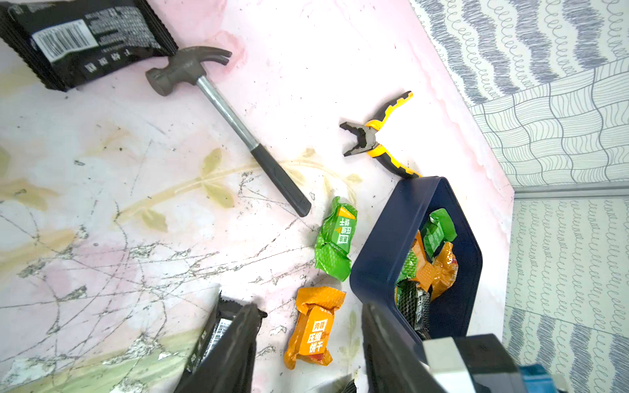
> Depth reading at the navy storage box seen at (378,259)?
Approx. 25.6 cm
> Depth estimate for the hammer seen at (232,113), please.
Approx. 18.8 cm
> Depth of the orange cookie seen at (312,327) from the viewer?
Approx. 21.1 cm
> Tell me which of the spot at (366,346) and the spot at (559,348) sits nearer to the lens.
The spot at (366,346)
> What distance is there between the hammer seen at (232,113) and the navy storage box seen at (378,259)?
Approx. 21.1 cm
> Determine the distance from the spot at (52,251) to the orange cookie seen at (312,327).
Approx. 19.6 cm
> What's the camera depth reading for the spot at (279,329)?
Approx. 21.3 cm
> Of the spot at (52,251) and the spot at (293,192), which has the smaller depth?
The spot at (52,251)
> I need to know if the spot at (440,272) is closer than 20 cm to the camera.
No
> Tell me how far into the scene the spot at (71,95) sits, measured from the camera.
Approx. 14.1 cm
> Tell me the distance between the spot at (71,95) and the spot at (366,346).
Approx. 21.8 cm
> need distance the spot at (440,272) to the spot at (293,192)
Approx. 28.5 cm
